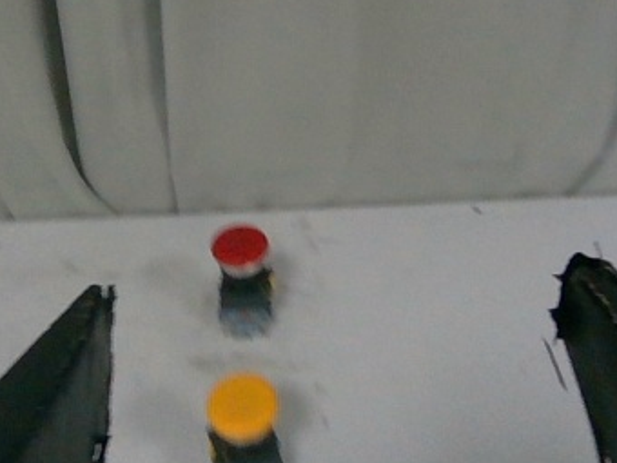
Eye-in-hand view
<question>the yellow button near (244, 400) how wide
Give it in centimeters. Tell me briefly.</question>
<answer>About 3.6cm, judging by the image.</answer>
